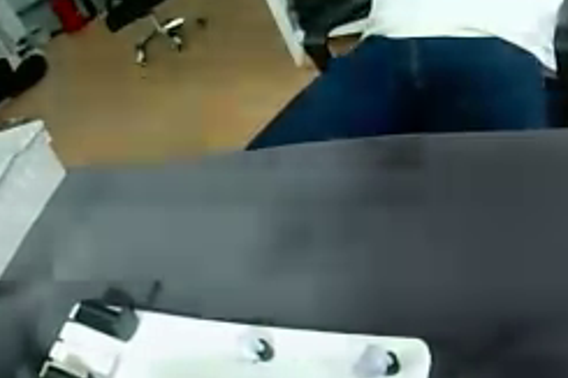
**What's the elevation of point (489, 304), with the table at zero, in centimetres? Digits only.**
0.0

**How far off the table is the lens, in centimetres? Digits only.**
25.9

